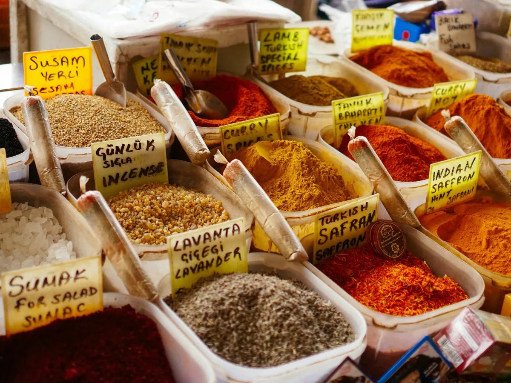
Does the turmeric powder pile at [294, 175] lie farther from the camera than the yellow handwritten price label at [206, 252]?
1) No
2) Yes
2)
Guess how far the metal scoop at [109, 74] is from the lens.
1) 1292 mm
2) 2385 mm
1)
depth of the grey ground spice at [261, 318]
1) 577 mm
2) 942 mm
2)
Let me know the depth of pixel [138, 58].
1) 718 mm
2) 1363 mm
2)
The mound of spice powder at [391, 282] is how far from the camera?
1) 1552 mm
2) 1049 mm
2)
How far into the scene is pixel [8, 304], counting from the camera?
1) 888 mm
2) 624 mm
1)
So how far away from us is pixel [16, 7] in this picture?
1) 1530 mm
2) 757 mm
1)
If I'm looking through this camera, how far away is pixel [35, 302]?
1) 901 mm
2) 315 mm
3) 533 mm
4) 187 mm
1)
